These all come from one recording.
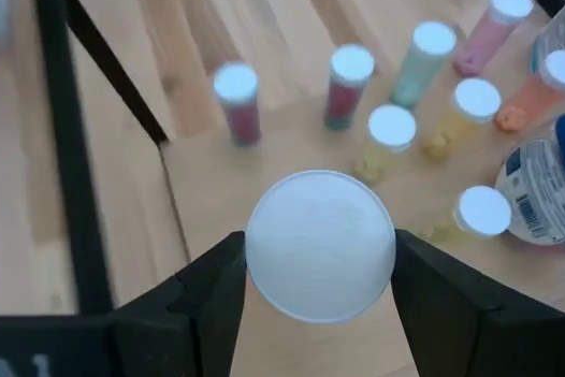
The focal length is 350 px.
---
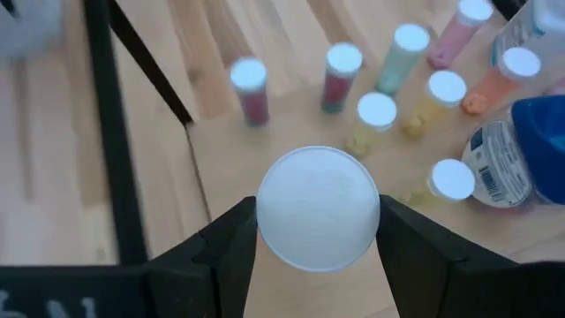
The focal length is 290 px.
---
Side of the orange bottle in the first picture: right.
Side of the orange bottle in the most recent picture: right.
